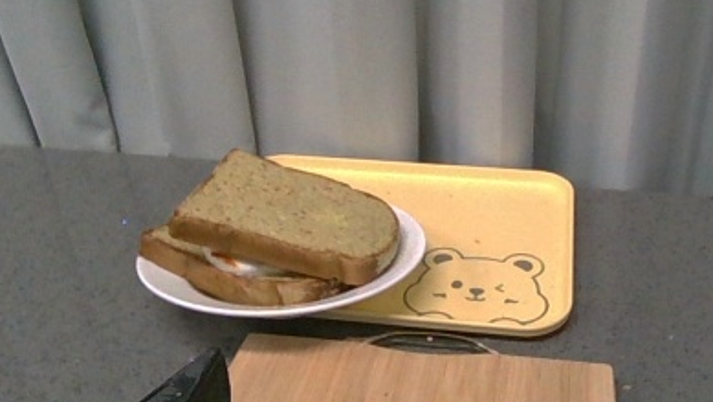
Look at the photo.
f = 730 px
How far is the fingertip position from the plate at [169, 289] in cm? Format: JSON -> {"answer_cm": 42.7}
